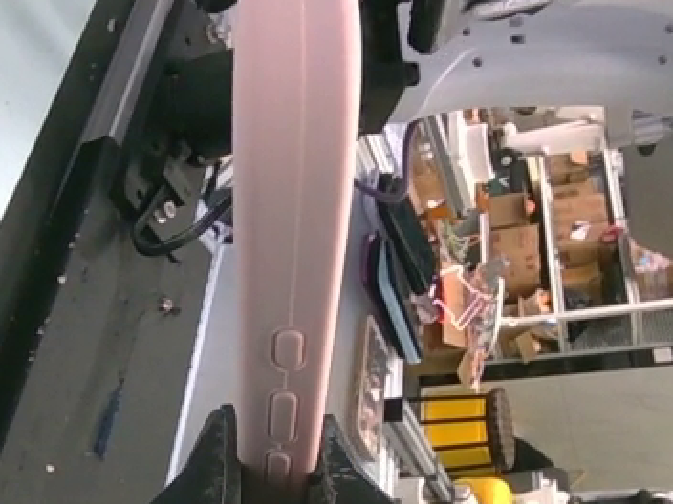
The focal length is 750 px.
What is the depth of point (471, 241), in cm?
424.3
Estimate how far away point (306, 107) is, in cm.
7.8
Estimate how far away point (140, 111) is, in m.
0.433
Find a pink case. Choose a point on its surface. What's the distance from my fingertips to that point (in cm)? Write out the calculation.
Where the fingertips would meet: at (276, 424), depth ≈ 14.9 cm
Pink case: at (299, 6), depth ≈ 7.9 cm
Forward = object depth − fingertip depth = 7.9 − 14.9 = -7.0 cm
Right of the fingertips ≈ 0.3 cm
Down from the fingertips ≈ -5.3 cm
Distance = √(forward² + right² + down²) = √((-7.0)² + 0.3² + (-5.3)²) = 8.8 cm
